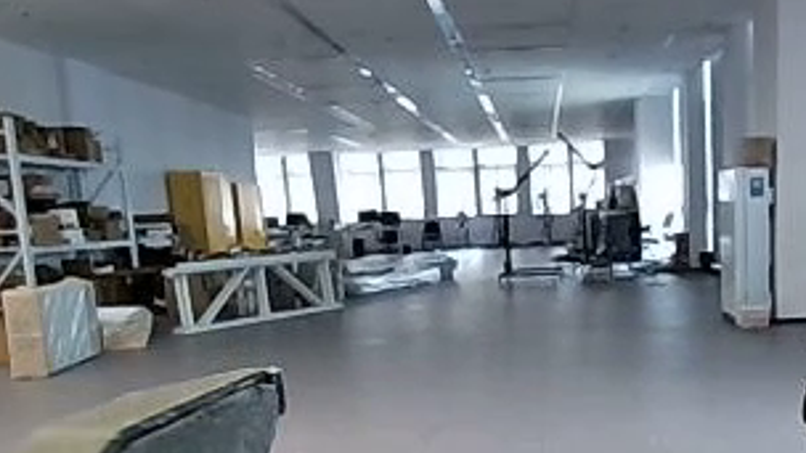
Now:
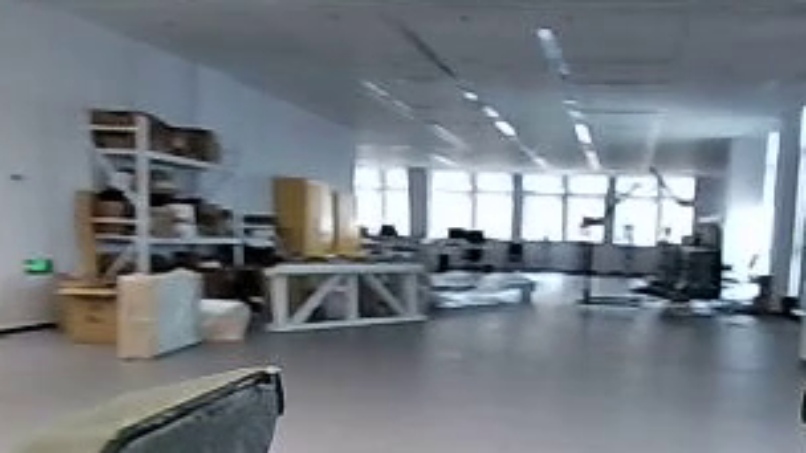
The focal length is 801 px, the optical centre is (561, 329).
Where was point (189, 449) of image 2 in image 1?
on the gripper
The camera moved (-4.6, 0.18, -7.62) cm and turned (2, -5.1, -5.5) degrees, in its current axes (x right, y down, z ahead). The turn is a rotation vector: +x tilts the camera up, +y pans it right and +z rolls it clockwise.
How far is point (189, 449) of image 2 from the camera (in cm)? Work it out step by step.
Match in image 1: it moves with the camera, so can't triangulate
Depth by eye ≈ 7.8 cm
